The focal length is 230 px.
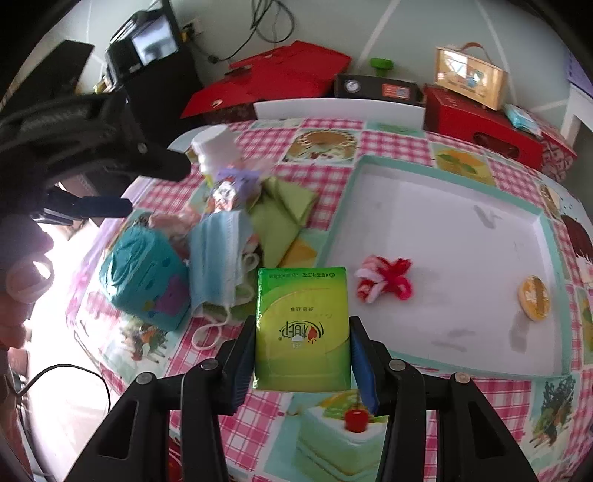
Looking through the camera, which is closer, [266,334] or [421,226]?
[266,334]

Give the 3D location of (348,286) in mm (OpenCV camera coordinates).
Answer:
(43, 22, 202)

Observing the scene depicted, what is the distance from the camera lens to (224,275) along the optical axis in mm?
186

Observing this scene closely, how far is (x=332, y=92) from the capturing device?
1.343 ft

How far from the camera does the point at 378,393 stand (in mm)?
64

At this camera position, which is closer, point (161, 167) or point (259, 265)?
point (161, 167)

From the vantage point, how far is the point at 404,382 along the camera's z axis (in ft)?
0.21

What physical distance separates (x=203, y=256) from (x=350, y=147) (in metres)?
0.28

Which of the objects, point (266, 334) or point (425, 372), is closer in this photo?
point (266, 334)

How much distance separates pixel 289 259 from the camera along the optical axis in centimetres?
23.0

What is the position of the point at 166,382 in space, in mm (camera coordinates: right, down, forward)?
(-51, 46, 67)

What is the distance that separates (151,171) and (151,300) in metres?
0.12

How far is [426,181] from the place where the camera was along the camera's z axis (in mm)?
250

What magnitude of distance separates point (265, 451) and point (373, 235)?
0.745 ft

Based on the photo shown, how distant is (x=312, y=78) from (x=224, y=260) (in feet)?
1.47

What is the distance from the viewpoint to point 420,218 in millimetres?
230

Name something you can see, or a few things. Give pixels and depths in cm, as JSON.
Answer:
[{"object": "white tray", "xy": [463, 237], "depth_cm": 20.7}, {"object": "green tissue pack", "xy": [302, 326], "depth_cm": 10.1}, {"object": "red-and-white scrunchie", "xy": [385, 283], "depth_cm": 17.7}]

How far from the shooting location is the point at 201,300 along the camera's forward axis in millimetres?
178
